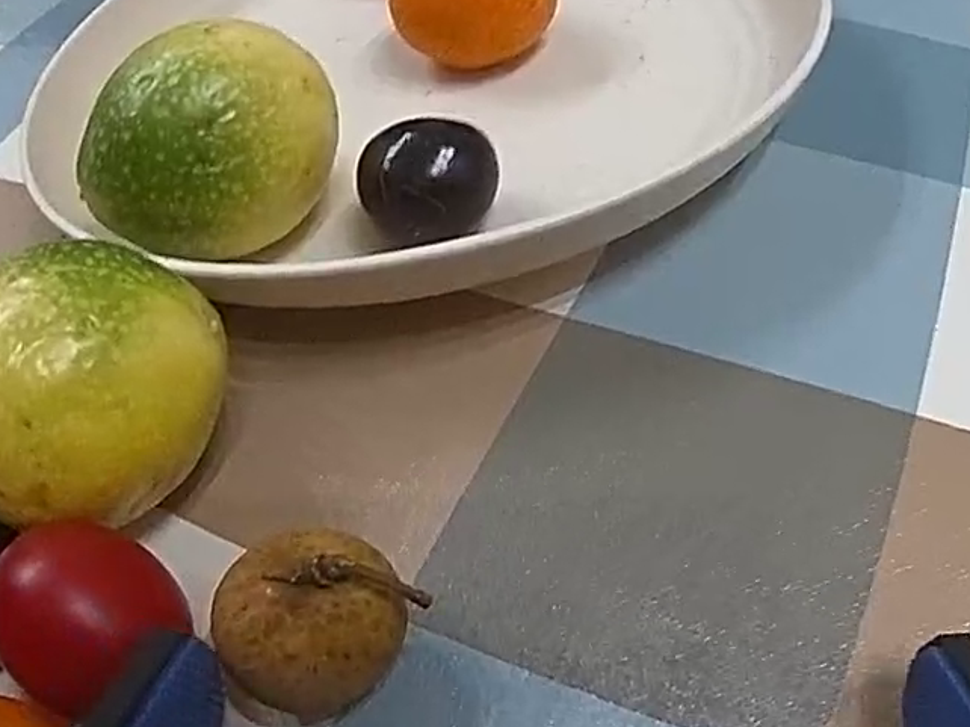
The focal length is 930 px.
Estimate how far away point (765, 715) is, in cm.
12.2
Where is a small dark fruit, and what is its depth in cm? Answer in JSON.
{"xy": [429, 179], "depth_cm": 16.4}
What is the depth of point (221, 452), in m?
0.159
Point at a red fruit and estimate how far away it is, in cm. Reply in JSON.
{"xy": [68, 596], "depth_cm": 11.1}
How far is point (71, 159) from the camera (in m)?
0.194
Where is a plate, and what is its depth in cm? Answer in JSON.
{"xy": [689, 23], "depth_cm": 22.5}
